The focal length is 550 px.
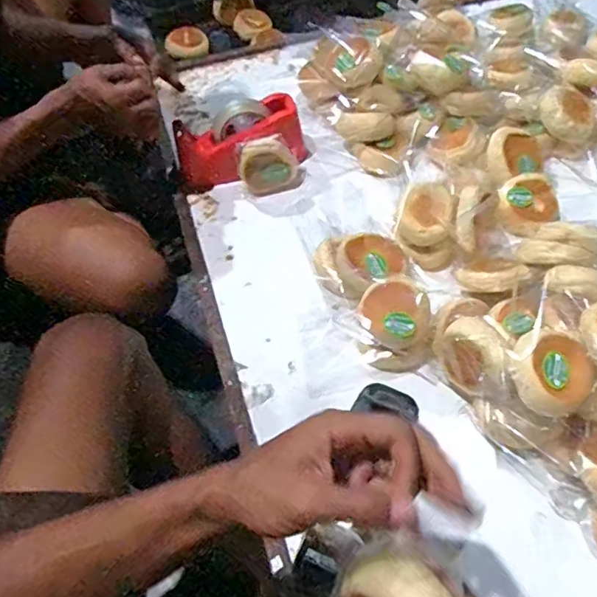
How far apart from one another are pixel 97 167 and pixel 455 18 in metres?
0.705

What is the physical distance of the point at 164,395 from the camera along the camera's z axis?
0.629 meters

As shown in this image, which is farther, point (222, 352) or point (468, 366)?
point (222, 352)

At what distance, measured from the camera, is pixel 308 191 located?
0.878 metres

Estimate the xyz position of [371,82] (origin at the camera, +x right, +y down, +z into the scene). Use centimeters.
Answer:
(12.0, -35.3, 88.0)

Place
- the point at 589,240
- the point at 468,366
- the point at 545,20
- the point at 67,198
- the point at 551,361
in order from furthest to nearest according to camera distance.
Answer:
the point at 545,20
the point at 67,198
the point at 589,240
the point at 468,366
the point at 551,361

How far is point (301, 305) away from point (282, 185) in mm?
222

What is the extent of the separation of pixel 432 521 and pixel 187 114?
79.2 centimetres

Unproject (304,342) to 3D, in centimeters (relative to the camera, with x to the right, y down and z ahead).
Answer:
(1.0, 5.8, 74.6)

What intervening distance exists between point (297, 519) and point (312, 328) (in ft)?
1.428

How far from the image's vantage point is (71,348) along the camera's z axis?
0.553m

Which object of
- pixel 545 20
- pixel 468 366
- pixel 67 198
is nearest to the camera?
pixel 468 366

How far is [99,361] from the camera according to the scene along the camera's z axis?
1.880 ft

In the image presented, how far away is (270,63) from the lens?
3.400 ft

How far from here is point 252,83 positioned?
1019mm

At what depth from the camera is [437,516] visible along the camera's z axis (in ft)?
1.989

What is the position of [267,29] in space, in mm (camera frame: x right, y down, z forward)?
(-70, -628, 1280)

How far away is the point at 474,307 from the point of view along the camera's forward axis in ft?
2.273

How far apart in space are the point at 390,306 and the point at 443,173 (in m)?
0.304

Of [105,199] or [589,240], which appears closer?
[589,240]

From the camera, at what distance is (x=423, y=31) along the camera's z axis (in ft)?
2.931

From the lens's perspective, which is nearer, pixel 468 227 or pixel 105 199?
pixel 468 227

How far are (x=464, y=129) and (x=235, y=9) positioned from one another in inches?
27.53
